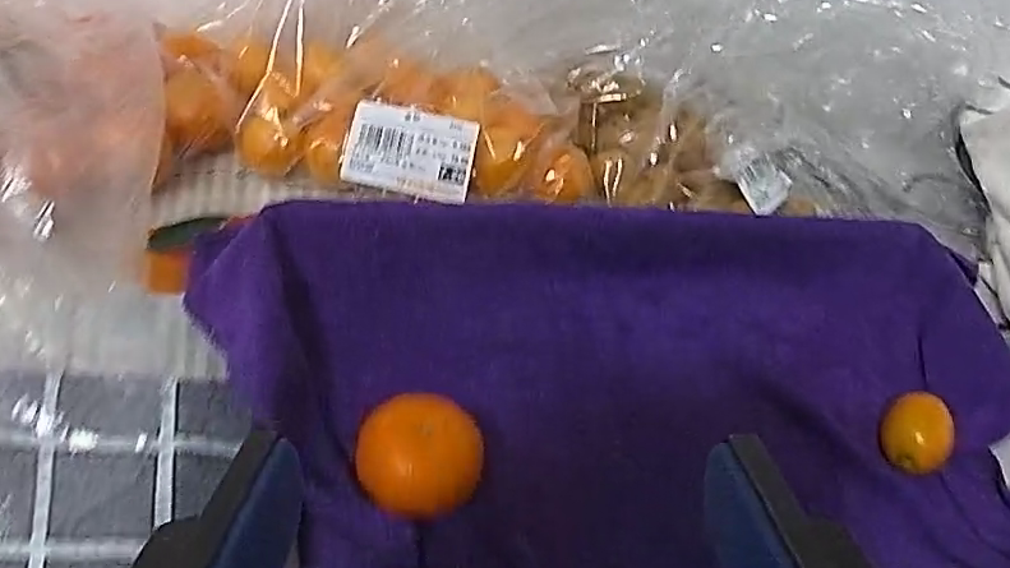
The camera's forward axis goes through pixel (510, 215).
Q: How many metres is the white price label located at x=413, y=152 from the camera along each axis? The axes are x right, y down, z forward; give signed x, y, z.
A: (-0.040, -0.042, 0.347)
